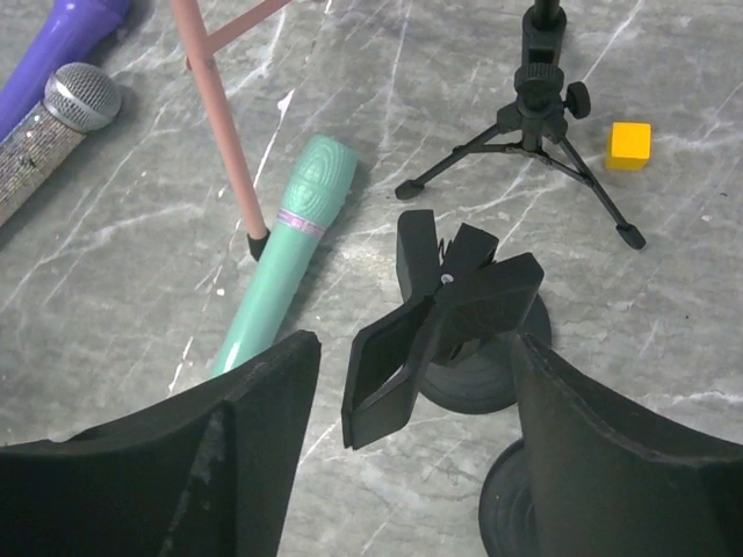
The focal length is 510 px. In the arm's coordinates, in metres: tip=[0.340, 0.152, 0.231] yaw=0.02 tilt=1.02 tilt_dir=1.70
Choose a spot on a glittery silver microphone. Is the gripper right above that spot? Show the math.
Glittery silver microphone: at (76, 110)
Going straight down, the gripper lands at: (412, 339)
Gap right in the image ≈ -0.313 m
Gap up in the image ≈ 0.183 m
Image right, in the arm's axes = (cos(yaw), sin(yaw)) = (cos(0.02), sin(0.02)) = (1.000, 0.020)
Image up, in the arm's axes = (-sin(yaw), cos(yaw)) = (-0.020, 1.000)
Move = gap right × image right + gap up × image up = -0.313 × (1.000, 0.020) + 0.183 × (-0.020, 1.000) = (-0.317, 0.177) m
New position = tip + move = (0.340, 0.152) + (-0.317, 0.177) = (0.023, 0.329) m
Distance to move = √((-0.317)² + 0.177²) = 0.363 m
Lined up (within 0.02 m)? 0.363 ≥ 0.02, so no
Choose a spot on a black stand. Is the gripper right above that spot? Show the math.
Black stand: at (533, 116)
Going straight down, the gripper lands at: (412, 339)
Gap right in the image ≈ 0.042 m
Gap up in the image ≈ 0.129 m
Image right, in the arm's axes = (cos(yaw), sin(yaw)) = (cos(0.02), sin(0.02)) = (1.000, 0.020)
Image up, in the arm's axes = (-sin(yaw), cos(yaw)) = (-0.020, 1.000)
Move = gap right × image right + gap up × image up = 0.042 × (1.000, 0.020) + 0.129 × (-0.020, 1.000) = (0.039, 0.130) m
New position = tip + move = (0.340, 0.152) + (0.039, 0.130) = (0.379, 0.282) m
Distance to move = √(0.039² + 0.130²) = 0.136 m
Lined up (within 0.02 m)? 0.136 ≥ 0.02, so no
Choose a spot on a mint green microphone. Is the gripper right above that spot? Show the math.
Mint green microphone: at (322, 179)
Going straight down, the gripper lands at: (412, 339)
Gap right in the image ≈ -0.105 m
Gap up in the image ≈ 0.114 m
Image right, in the arm's axes = (cos(yaw), sin(yaw)) = (cos(0.02), sin(0.02)) = (1.000, 0.020)
Image up, in the arm's axes = (-sin(yaw), cos(yaw)) = (-0.020, 1.000)
Move = gap right × image right + gap up × image up = -0.105 × (1.000, 0.020) + 0.114 × (-0.020, 1.000) = (-0.107, 0.112) m
New position = tip + move = (0.340, 0.152) + (-0.107, 0.112) = (0.233, 0.264) m
Distance to move = √((-0.107)² + 0.112²) = 0.155 m
Lined up (within 0.02 m)? 0.155 ≥ 0.02, so no
